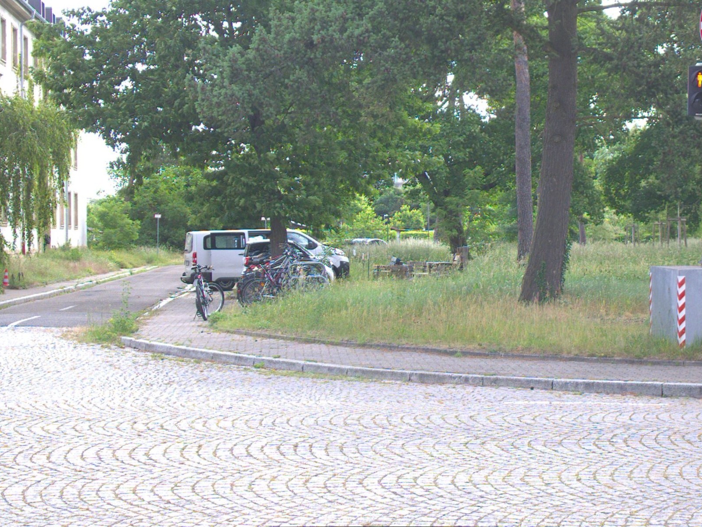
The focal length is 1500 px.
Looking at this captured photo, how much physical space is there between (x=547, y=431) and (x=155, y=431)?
9.91ft

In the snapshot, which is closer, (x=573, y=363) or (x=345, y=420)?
(x=345, y=420)

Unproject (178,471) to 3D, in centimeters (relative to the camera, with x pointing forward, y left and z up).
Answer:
(981, 112, -134)

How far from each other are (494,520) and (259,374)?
30.3ft

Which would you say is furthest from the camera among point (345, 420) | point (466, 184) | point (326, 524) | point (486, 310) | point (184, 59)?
point (466, 184)

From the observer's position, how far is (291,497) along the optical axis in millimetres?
8750

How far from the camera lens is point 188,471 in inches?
385

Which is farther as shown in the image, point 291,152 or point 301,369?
point 291,152

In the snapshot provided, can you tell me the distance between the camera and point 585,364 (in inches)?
690

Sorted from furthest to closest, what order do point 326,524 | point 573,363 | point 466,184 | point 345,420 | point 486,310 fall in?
point 466,184 > point 486,310 > point 573,363 > point 345,420 > point 326,524

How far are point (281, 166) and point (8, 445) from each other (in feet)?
84.7

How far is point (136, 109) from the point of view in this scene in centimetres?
3829

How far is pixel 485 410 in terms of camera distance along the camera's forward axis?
13.1m

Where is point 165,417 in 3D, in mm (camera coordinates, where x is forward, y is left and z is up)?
(12713, 1569, -1289)

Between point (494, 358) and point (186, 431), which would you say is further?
point (494, 358)

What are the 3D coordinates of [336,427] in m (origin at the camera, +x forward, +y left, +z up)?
(11.92, 0.12, -1.29)

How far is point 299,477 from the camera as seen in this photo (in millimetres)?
9567

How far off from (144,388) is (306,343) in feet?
17.2

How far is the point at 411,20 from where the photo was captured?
873 inches

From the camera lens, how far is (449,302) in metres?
24.9

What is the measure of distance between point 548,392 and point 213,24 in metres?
21.0

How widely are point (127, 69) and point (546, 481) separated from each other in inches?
1162

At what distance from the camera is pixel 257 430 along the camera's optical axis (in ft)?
38.3
